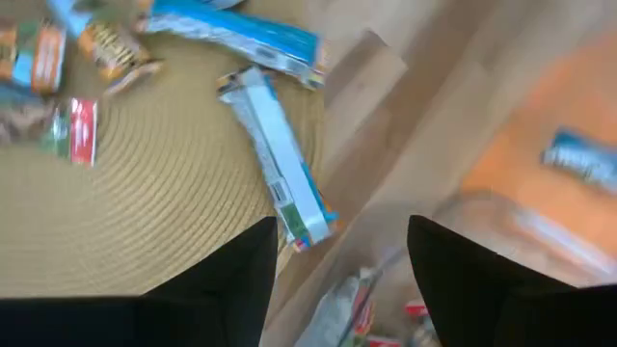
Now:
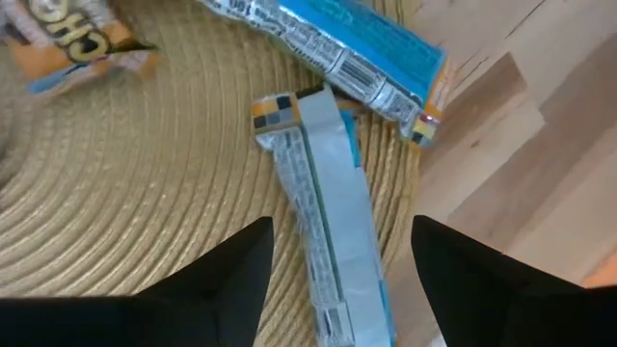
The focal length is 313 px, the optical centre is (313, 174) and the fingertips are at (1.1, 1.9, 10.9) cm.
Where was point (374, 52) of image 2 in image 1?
[271, 40]
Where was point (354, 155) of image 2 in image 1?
[270, 94]
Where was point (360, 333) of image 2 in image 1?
[295, 193]
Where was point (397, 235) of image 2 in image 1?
[319, 147]
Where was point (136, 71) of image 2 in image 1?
[156, 72]
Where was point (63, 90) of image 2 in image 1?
[123, 85]
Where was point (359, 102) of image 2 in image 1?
[275, 70]
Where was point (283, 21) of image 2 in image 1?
[221, 34]
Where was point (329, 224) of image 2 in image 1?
[263, 131]
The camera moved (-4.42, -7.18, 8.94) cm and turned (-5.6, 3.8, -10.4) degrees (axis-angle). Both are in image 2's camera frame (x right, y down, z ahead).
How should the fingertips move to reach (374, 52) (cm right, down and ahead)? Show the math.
In image 1: (271, 40)
Lens distortion: small
Corrected for the turn = (271, 40) rotated by (5.6, -3.8, 10.4) degrees = (276, -7)
Disparity in x = 276 - 374 = -98 px
Pixels from centre = 276 - 313 = -37 px
Depth = (focal length · move right - pixels from centre · move ahead) / disparity = (313 · (-4.42) - (-37) · 8.94) / (-98) = (-1383.46 - (-330.78)) / (-98) = -1052.68 / (-98) = 10.7 cm
Right of the camera = (x - centre x) · depth / focal length = (374 - 313) · 10.7 / 313 = 2.1 cm
Down from the camera = (y - centre y) · depth / focal length = (52 - 174) · 10.7 / 313 = -4.2 cm
From the fingertips = (right, down, depth) - fingertips = (2.1, -4.2, 10.7) - (1.1, 1.9, 10.9) = (1.0, -6.1, -0.2) cm
If I closed now, would that point be between the fingertips? no
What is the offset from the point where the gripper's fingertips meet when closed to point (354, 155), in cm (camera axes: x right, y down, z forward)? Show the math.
In image 1: (270, 94)
Lens distortion: small
Corrected for the turn = (270, 94) rotated by (5.6, -3.8, 10.4) degrees = (266, 51)
Disparity in y = 51 - 155 = -104 px
Pixels from centre = 51 - 174 = -123 px
Depth = (focal length · move down - pixels from centre · move ahead) / disparity = (313 · (-7.18) - (-123) · 8.94) / (-104) = (-2247.34 - (-1099.62)) / (-104) = -1147.72 / (-104) = 11.0 cm
Right of the camera = (x - centre x) · depth / focal length = (354 - 313) · 11.0 / 313 = 1.4 cm
Down from the camera = (y - centre y) · depth / focal length = (155 - 174) · 11.0 / 313 = -0.7 cm
From the fingertips = (right, down, depth) - fingertips = (1.4, -0.7, 11.0) - (1.1, 1.9, 10.9) = (0.3, -2.6, 0.1) cm
If I closed now, would that point be between the fingertips? no
